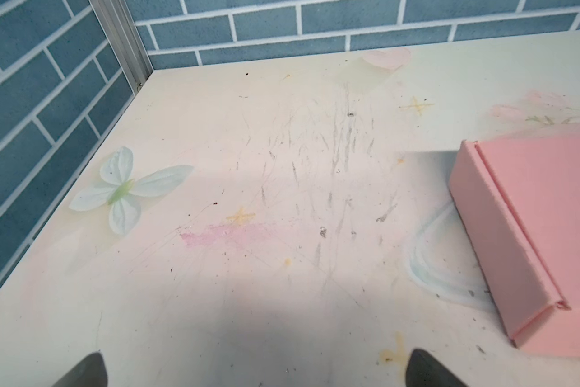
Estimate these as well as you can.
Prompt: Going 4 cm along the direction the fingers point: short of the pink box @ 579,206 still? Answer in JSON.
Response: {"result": true}

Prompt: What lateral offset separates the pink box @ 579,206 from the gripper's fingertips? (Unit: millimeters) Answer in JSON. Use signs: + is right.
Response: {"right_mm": 166}

